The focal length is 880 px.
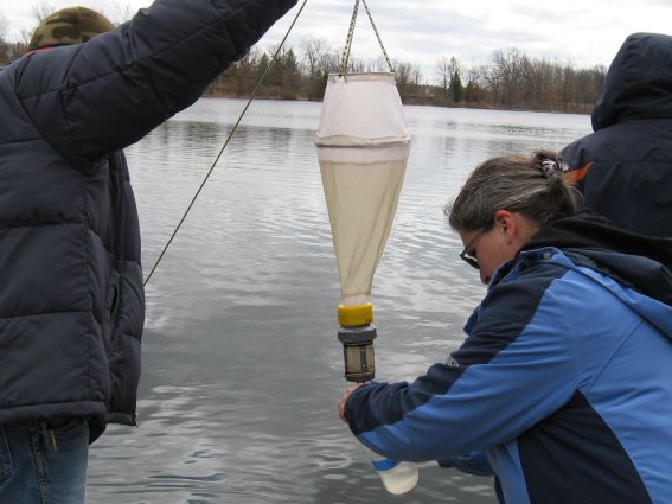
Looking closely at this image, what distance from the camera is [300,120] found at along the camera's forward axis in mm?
57800

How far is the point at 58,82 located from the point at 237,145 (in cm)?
2975

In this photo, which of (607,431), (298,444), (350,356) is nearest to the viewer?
(607,431)

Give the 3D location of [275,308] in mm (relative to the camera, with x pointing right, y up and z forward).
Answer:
(-716, -672, 10447)

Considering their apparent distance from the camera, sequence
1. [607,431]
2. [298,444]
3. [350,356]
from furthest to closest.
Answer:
[298,444]
[350,356]
[607,431]

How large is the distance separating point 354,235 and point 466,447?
76 cm

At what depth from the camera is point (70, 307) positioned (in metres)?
2.57

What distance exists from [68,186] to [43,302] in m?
0.35

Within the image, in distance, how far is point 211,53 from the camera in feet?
8.46

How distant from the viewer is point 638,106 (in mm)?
4100

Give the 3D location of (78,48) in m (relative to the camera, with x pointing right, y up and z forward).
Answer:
(-0.76, 0.60, 2.57)

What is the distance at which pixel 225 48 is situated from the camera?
260cm

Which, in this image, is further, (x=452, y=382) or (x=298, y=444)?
(x=298, y=444)

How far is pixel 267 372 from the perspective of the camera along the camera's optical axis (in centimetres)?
844

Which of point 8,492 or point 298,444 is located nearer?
point 8,492

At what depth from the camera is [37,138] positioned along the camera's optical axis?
2579mm

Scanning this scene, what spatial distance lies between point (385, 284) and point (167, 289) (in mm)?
2986

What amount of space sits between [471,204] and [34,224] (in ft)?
4.22

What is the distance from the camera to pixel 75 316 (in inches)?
101

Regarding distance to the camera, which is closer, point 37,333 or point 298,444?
point 37,333

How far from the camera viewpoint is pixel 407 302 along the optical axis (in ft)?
36.5

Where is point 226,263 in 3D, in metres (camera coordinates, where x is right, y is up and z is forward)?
(-1.55, -0.17, 12.50)

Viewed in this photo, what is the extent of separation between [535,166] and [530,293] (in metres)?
0.50
